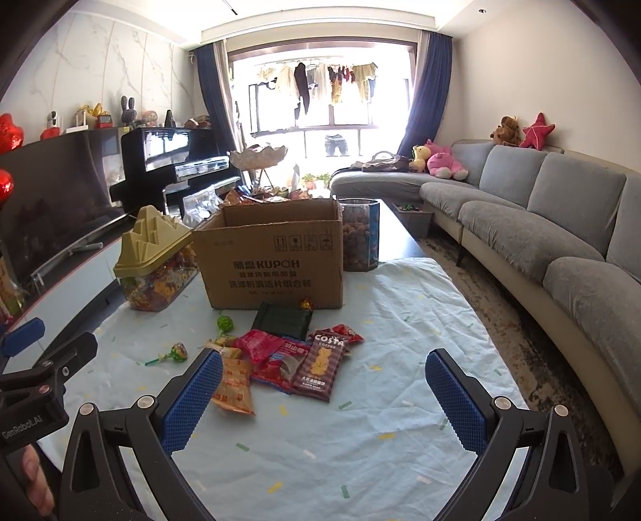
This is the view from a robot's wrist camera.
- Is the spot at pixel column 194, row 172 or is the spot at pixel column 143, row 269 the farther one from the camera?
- the spot at pixel column 194, row 172
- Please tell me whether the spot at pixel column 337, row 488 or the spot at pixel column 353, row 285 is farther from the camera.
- the spot at pixel column 353, row 285
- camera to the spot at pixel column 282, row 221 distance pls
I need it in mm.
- 469 millimeters
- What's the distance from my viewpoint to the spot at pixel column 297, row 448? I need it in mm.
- 195 millimeters
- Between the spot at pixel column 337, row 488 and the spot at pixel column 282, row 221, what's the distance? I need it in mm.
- 439 millimeters
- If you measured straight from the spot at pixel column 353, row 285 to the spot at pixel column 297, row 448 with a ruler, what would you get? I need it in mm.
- 311 millimeters
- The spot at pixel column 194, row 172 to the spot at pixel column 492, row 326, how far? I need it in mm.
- 2193 millimeters
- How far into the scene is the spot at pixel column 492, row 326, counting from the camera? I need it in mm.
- 852 millimeters
